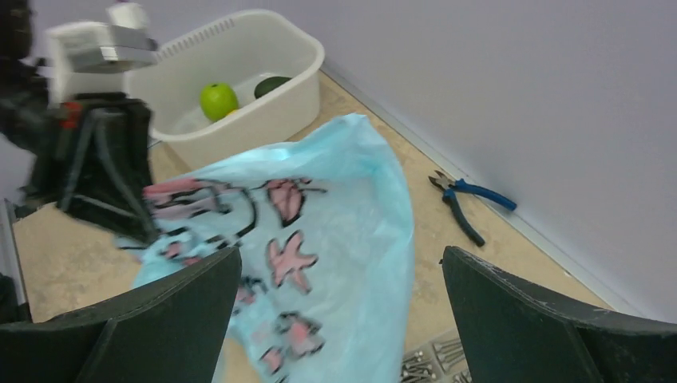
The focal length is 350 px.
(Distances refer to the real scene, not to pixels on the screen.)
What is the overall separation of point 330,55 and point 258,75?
17.5 cm

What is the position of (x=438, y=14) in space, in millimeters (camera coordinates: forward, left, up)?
(506, -138, 267)

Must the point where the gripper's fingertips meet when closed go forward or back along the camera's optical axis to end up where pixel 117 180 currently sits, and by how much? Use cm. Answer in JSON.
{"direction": "forward", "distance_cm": 12.2}

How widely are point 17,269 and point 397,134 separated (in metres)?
0.733

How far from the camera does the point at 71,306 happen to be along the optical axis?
21.86 inches

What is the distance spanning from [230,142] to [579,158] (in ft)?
1.720

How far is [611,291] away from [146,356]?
624 millimetres

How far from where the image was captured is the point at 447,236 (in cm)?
57.2

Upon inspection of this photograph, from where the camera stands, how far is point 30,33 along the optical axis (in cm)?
26.0

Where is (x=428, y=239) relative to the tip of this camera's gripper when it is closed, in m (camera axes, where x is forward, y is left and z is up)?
(0.425, -0.139, -0.046)

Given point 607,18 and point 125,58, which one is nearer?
point 125,58

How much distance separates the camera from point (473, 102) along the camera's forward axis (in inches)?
21.47

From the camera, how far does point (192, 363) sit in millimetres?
101

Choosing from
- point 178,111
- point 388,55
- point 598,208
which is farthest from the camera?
point 178,111

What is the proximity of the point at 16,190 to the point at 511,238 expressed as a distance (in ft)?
3.097

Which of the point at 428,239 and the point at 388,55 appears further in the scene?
the point at 388,55

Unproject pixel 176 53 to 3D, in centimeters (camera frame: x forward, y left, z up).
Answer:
(69.4, 33.9, 28.7)

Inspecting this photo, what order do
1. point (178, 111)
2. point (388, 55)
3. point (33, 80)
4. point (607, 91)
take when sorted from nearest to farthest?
1. point (33, 80)
2. point (607, 91)
3. point (388, 55)
4. point (178, 111)

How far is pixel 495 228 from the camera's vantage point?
57.4cm

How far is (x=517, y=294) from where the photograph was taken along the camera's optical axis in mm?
89

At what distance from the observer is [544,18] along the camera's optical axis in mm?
388

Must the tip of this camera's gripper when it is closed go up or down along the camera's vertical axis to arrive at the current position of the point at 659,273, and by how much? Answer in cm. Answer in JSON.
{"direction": "down", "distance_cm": 7.4}

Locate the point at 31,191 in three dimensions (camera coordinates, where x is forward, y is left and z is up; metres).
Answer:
(0.262, 0.240, 0.004)

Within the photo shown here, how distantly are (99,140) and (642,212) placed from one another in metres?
0.573

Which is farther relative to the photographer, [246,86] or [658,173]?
[246,86]

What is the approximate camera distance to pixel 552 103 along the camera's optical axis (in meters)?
0.437

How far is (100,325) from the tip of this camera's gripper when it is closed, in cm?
9.4
